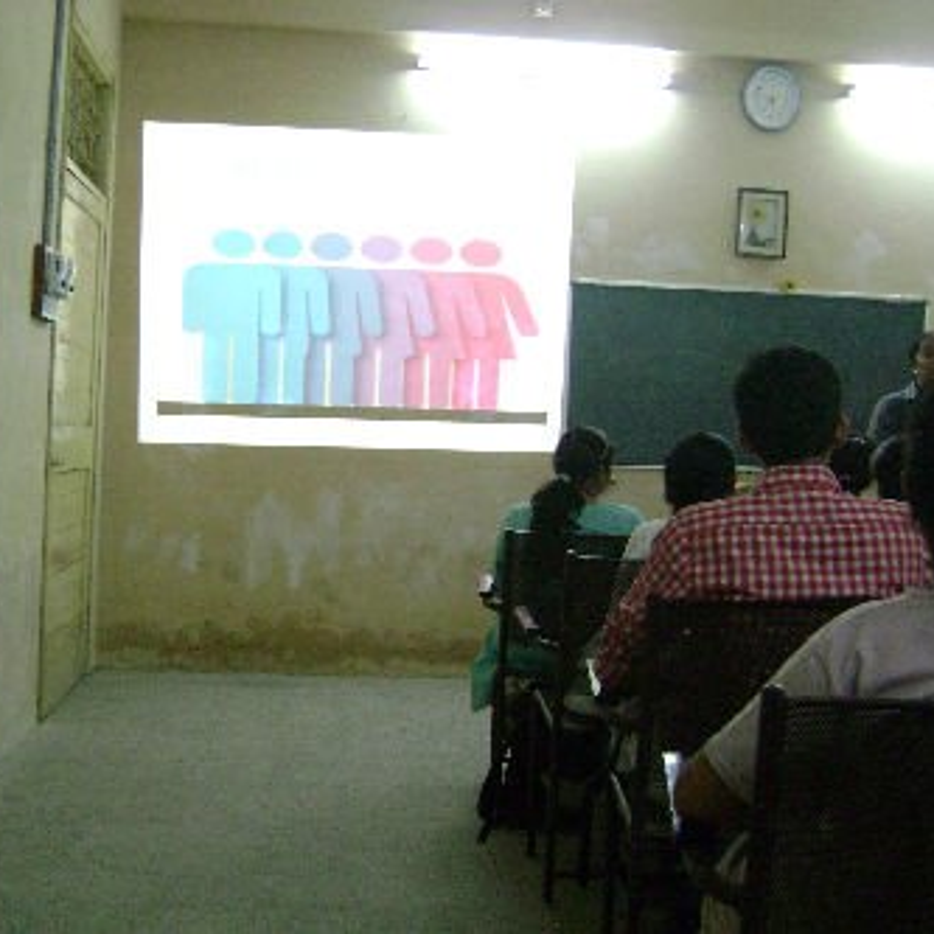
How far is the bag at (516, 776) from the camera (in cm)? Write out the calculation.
Edge pixels: (519, 692), (507, 829)
Physical size ≈ 35.7 cm
Size in pixels = √((519 - 507)² + (829 - 692)²) = 138 px
Focal length ≈ 1290 px
Depth = focal length · physical size / size in pixels = 1290 · 35.7 / 138 = 333.7 cm
